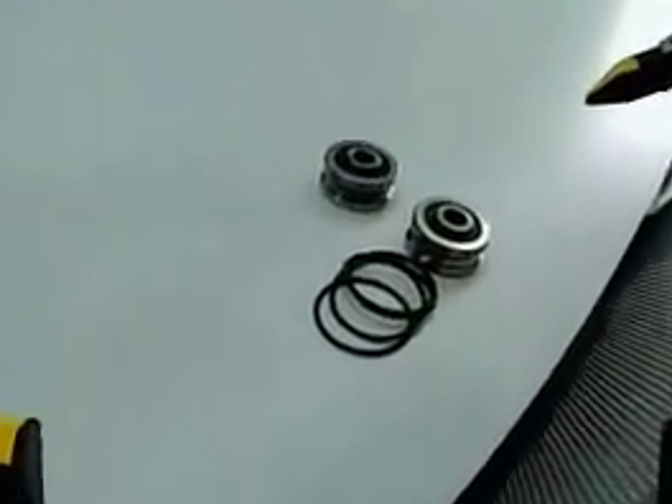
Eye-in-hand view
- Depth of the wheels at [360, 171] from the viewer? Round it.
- roughly 29 cm
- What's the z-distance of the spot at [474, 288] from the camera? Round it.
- roughly 26 cm
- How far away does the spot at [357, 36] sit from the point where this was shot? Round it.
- roughly 48 cm
